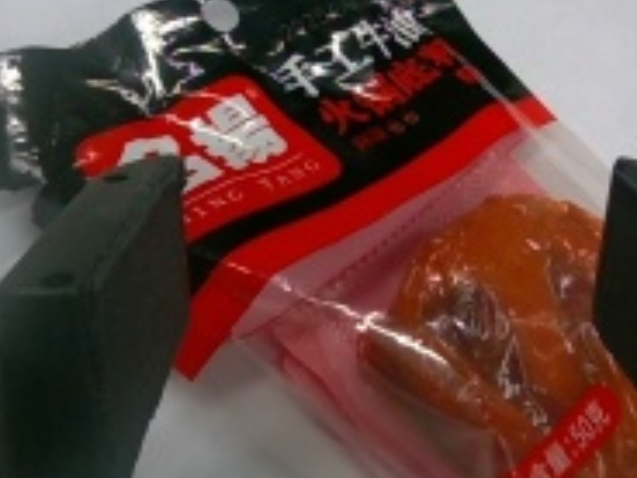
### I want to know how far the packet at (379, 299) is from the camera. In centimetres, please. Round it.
Close to 13 centimetres.

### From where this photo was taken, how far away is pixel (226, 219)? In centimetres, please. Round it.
Depth: 13 centimetres.

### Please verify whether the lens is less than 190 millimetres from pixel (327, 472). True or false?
True

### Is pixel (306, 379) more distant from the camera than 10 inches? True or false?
False

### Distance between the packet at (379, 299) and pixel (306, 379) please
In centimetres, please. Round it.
About 2 centimetres.

